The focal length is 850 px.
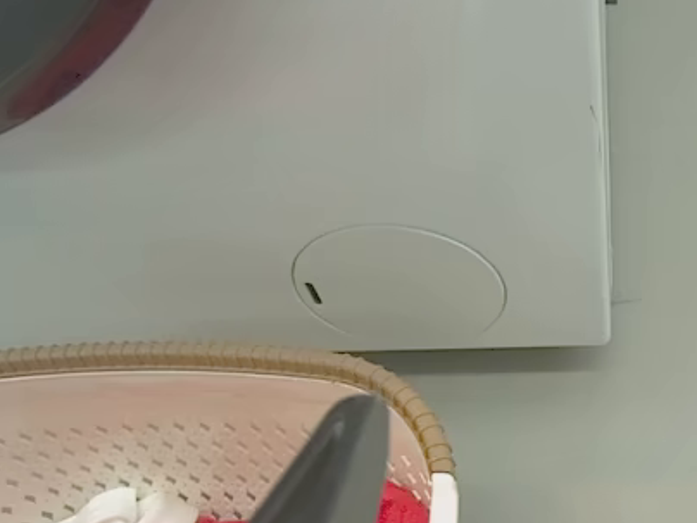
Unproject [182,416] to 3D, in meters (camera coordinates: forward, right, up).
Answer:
(0.402, -0.071, -0.069)

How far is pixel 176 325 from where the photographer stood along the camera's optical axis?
49.7 centimetres

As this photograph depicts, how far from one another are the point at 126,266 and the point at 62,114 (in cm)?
9.1

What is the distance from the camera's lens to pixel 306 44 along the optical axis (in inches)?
13.64

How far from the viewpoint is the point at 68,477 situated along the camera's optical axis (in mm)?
450

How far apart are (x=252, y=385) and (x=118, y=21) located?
0.141 m

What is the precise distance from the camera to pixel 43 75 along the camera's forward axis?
359 mm

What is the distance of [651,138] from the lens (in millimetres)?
610

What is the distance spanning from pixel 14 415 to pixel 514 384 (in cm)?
25.1

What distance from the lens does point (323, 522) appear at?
0.283ft

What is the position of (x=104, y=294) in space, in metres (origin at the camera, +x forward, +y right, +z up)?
(0.486, -0.119, -0.019)

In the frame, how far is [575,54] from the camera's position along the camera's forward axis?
1.071 feet

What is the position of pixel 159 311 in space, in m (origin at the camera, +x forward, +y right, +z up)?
(0.489, -0.095, -0.028)

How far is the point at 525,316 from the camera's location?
0.443m

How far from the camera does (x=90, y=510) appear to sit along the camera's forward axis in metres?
0.450

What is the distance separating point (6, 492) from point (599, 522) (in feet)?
0.957
